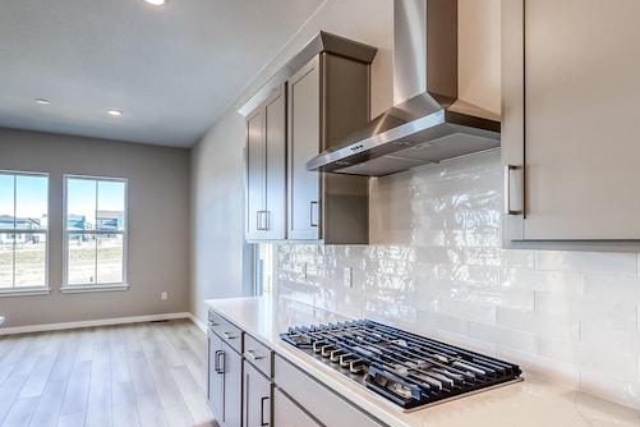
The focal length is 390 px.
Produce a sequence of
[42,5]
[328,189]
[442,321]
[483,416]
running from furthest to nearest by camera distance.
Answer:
1. [42,5]
2. [328,189]
3. [442,321]
4. [483,416]

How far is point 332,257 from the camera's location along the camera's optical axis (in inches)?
103

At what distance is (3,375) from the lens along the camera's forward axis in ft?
12.8

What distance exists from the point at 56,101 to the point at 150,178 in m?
2.13

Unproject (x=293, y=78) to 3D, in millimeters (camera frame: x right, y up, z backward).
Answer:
(-162, 816, -2439)

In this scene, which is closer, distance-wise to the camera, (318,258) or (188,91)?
(318,258)

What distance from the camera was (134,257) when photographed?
253 inches

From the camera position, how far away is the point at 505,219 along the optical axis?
45.9 inches

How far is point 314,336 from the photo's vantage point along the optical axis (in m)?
1.77

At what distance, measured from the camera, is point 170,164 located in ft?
22.2

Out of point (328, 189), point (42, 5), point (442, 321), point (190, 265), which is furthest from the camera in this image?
point (190, 265)

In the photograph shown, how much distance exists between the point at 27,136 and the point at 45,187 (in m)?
0.75

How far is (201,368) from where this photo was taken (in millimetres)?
4090

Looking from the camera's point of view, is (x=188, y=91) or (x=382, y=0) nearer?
(x=382, y=0)

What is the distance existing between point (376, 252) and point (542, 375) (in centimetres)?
105

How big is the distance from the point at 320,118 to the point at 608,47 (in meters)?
1.41

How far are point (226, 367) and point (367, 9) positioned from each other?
236 centimetres

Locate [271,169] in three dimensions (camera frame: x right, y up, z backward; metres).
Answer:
(-0.33, 0.29, -2.69)

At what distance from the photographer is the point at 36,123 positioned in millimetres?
5458

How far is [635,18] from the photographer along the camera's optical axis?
893mm

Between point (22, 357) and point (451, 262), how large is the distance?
16.7 ft

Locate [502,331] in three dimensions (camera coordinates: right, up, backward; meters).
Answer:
(0.71, -0.46, -1.49)

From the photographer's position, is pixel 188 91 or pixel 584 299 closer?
pixel 584 299
